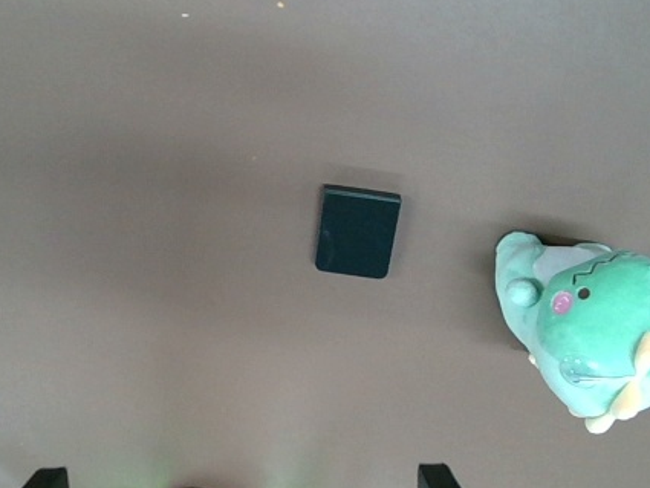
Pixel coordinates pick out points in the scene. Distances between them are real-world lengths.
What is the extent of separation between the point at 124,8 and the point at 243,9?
106 millimetres

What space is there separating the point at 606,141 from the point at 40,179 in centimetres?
52.9

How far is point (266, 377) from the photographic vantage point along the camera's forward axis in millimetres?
645

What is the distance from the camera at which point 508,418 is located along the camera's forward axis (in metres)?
0.64

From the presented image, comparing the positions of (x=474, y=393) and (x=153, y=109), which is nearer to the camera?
(x=153, y=109)

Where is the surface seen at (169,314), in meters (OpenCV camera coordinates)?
(-0.168, 0.076, 0.624)

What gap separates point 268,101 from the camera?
0.53 metres

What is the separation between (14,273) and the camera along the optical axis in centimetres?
61.8

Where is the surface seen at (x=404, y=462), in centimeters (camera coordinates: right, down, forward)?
(9.0, 25.0, 67.5)

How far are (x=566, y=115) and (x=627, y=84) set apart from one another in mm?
51

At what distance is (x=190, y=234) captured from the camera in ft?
1.93

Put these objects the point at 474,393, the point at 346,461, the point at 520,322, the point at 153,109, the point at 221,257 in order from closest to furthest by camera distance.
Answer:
the point at 520,322, the point at 153,109, the point at 221,257, the point at 474,393, the point at 346,461

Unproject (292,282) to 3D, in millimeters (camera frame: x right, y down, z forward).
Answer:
(-33, 39, 599)

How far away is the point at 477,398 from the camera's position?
25.01 inches

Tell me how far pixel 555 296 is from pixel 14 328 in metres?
0.56

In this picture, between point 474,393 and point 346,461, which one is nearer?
point 474,393

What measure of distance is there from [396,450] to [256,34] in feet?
1.52

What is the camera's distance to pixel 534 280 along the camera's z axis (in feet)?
1.60

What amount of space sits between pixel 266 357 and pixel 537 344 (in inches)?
11.42

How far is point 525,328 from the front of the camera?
50.2 cm

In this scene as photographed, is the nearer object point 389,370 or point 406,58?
point 406,58

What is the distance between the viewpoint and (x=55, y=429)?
699 mm

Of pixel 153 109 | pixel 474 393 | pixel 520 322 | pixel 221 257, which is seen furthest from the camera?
pixel 474 393
